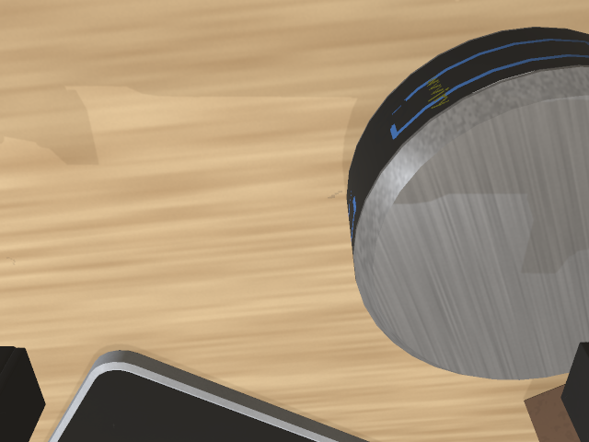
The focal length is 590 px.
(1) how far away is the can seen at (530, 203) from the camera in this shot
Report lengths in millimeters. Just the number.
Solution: 120
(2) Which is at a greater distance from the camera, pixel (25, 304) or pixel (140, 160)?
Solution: pixel (25, 304)
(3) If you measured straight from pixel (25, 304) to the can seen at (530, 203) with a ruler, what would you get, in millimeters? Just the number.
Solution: 148
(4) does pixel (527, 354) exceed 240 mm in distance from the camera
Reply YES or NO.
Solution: NO
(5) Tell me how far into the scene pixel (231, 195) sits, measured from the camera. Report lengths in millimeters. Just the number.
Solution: 161
